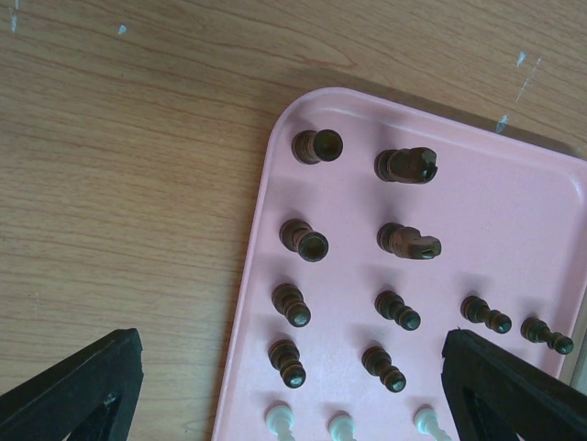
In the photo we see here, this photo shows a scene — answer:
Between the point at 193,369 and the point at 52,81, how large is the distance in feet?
0.492

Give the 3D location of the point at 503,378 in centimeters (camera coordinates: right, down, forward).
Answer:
(4.1, 3.0, 6.8)

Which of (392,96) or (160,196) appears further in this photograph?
(392,96)

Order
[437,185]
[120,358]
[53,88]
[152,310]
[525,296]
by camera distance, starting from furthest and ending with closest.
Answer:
1. [525,296]
2. [437,185]
3. [152,310]
4. [53,88]
5. [120,358]

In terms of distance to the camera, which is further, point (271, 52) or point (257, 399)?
point (257, 399)

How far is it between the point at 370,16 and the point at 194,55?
90mm

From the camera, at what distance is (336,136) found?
15.1 centimetres

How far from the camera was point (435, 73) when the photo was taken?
0.637ft

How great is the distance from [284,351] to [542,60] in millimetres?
224

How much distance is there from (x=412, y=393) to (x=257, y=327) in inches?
4.40

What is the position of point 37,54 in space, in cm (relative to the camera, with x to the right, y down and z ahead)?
(-10.5, -6.9, 14.7)

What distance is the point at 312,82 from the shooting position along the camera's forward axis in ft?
0.584

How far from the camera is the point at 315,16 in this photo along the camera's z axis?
173 mm

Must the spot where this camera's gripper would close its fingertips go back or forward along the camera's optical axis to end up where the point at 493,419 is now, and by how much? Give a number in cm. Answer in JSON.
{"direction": "back", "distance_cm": 1.8}

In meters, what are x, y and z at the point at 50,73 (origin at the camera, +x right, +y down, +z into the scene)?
(-0.101, -0.062, 0.150)

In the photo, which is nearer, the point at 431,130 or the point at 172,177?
the point at 172,177

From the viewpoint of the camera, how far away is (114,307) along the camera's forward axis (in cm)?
17.1

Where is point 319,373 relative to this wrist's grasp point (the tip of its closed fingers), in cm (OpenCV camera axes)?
(1.6, 5.1, 10.7)

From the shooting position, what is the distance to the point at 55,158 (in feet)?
0.508

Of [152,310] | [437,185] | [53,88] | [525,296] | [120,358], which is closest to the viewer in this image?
[120,358]

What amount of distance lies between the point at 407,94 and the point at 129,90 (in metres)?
0.139

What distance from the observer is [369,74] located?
0.606ft

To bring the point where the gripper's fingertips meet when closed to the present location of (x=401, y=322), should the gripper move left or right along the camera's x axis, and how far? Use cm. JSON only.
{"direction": "right", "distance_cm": 5.6}

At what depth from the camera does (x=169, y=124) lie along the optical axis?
0.165 metres

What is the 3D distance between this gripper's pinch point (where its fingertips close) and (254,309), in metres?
0.093

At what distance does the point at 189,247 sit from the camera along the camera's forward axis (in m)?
0.176

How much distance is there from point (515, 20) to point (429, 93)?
0.067 metres
